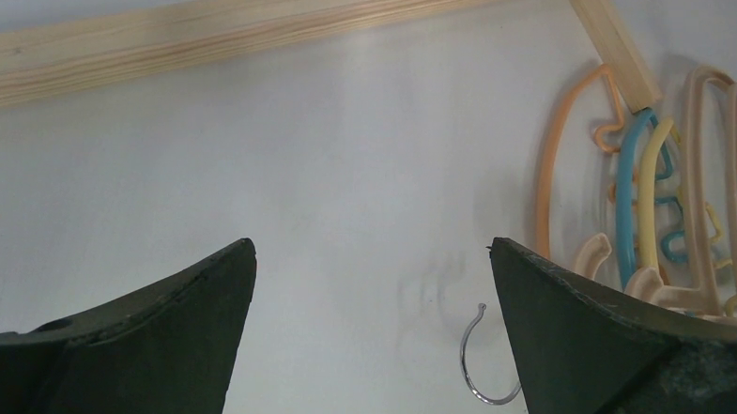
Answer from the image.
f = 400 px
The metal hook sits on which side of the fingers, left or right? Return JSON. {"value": "right"}
